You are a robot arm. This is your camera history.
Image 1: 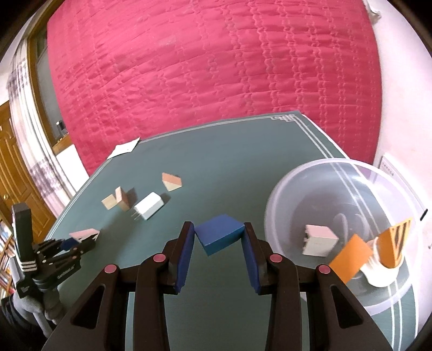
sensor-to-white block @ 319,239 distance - 0.13 m
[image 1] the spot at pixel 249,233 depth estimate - 0.10 m
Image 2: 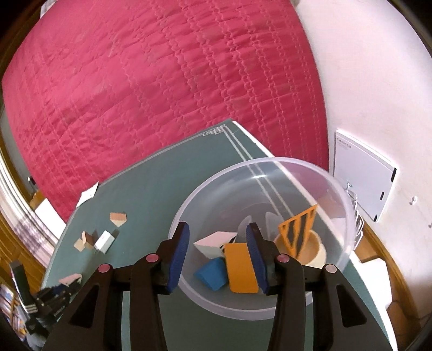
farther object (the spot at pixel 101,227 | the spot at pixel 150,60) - the spot at pixel 150,60
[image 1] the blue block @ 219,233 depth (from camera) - 0.11 m
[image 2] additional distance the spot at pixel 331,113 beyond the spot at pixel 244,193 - 0.37 m
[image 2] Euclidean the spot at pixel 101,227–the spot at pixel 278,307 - 0.46 m
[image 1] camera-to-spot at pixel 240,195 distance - 0.26 m
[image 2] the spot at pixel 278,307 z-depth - 0.05 m
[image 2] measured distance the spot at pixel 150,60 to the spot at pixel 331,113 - 0.84 m
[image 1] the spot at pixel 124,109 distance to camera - 0.60 m
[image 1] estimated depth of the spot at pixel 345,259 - 0.11 m
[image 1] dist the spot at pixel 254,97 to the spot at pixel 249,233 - 0.57 m
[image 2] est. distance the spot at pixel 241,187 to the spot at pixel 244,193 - 0.01 m
